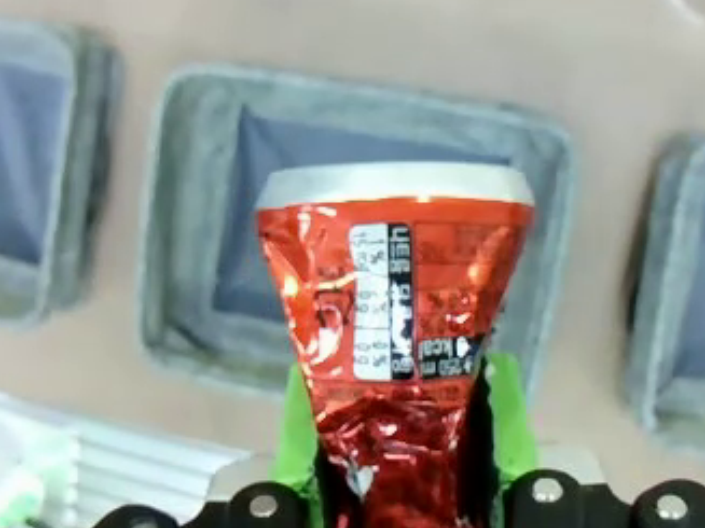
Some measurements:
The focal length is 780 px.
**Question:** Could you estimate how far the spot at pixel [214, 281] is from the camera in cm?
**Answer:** 61.1 centimeters

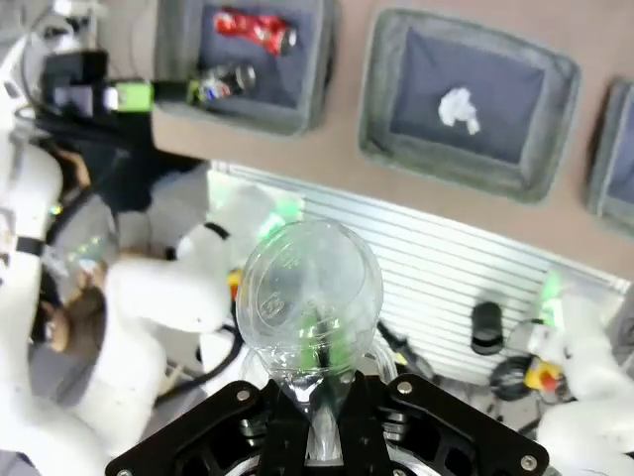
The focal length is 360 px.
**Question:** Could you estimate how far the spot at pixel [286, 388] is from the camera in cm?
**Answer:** 10.2 centimeters

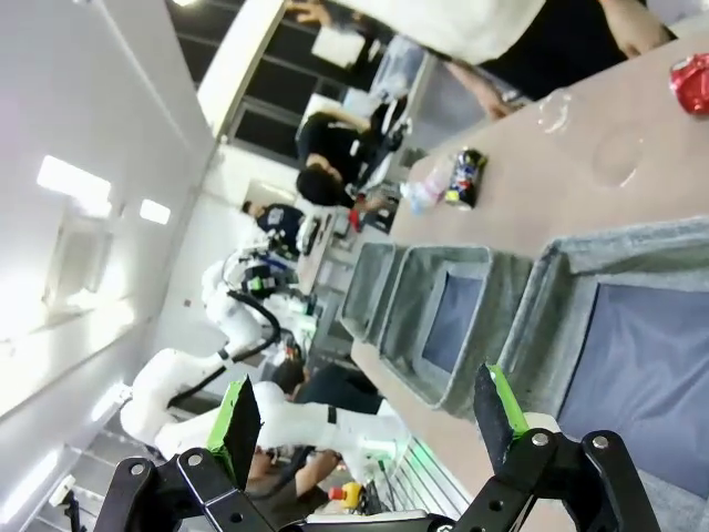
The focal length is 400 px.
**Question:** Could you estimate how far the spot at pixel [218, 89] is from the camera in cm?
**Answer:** 493.9 centimeters

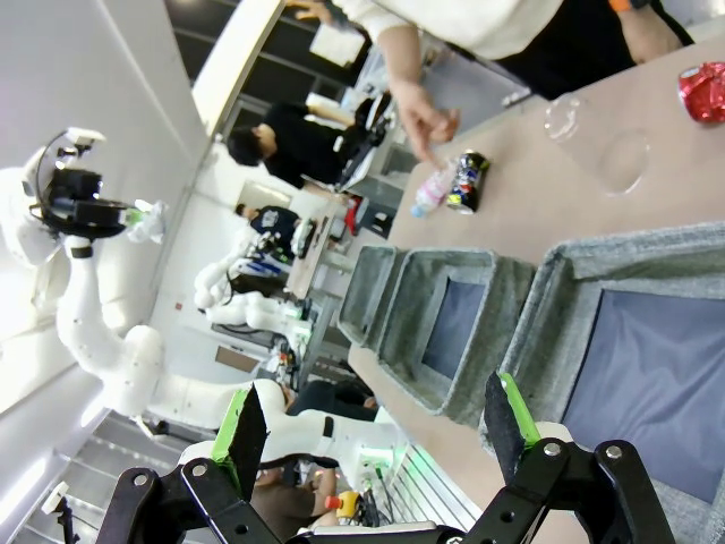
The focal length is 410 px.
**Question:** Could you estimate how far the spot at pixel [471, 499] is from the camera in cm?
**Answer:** 46.6 centimeters

